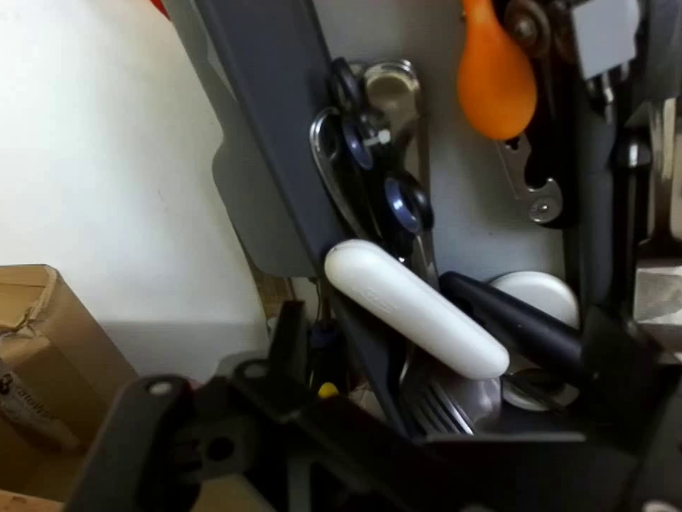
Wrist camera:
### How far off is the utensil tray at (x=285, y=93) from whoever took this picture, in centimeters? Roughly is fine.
About 20 cm

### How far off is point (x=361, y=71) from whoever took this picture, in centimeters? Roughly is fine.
About 20 cm

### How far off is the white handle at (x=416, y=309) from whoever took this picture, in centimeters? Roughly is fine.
About 23 cm

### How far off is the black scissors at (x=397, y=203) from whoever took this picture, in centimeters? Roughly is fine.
About 21 cm

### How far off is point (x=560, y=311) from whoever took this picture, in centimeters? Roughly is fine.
About 25 cm

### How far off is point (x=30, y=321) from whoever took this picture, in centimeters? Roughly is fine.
About 36 cm

